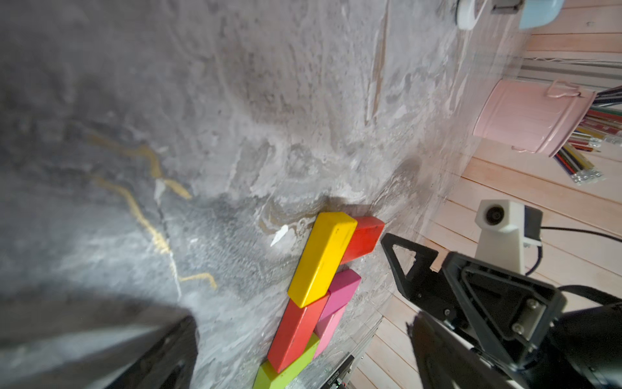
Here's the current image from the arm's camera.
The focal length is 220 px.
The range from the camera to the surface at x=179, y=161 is 64 mm.
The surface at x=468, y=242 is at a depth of 584 mm.
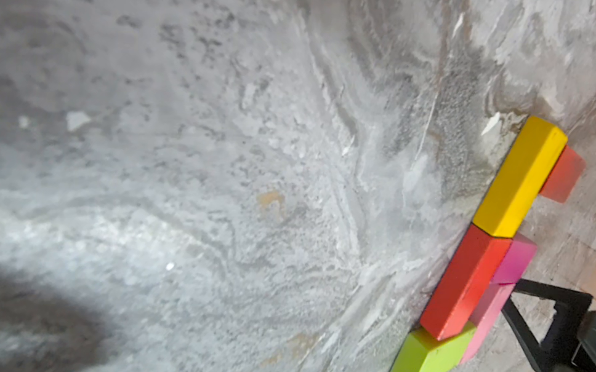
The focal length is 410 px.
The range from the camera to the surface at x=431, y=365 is 231 mm.
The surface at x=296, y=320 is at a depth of 152 mm.
